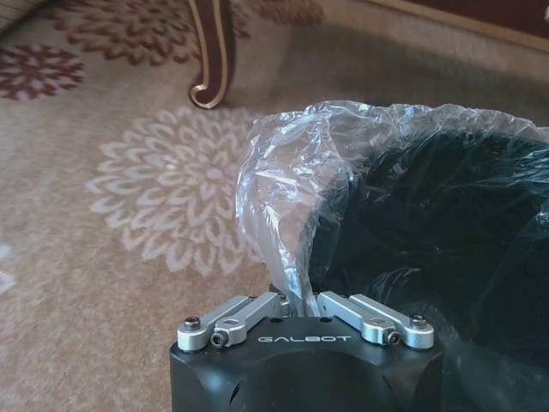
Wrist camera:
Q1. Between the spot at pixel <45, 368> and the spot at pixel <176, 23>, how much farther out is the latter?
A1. 58.2 cm

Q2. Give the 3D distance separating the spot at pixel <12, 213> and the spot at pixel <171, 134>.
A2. 32.8 cm

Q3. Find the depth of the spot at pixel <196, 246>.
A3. 59.1 cm

